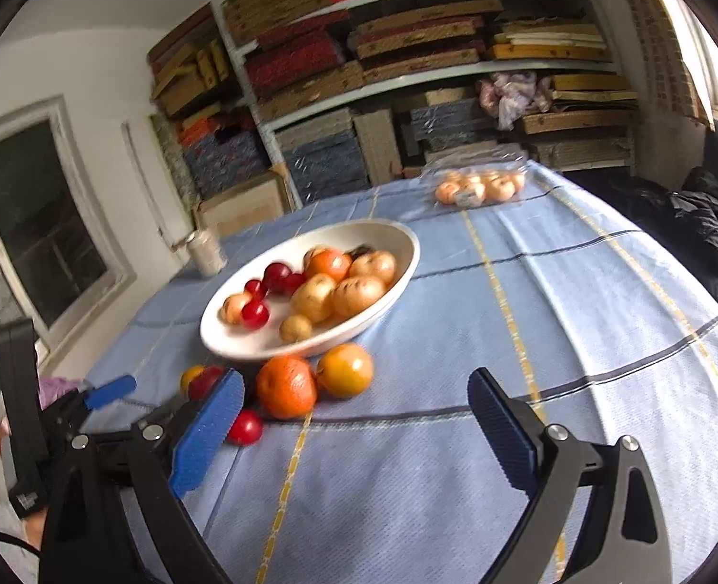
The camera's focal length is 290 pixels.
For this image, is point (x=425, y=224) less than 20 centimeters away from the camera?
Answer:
No.
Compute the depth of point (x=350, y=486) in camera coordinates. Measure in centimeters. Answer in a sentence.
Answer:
Point (x=350, y=486) sits about 14.7 centimeters away.
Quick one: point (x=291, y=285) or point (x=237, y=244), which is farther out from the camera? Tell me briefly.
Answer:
Farther: point (x=237, y=244)
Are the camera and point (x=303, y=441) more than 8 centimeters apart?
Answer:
Yes.
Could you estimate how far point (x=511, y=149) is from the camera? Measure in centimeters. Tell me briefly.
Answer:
Close to 38.0 centimeters.
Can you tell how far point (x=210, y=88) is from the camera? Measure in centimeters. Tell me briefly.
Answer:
Approximately 118.7 centimeters.
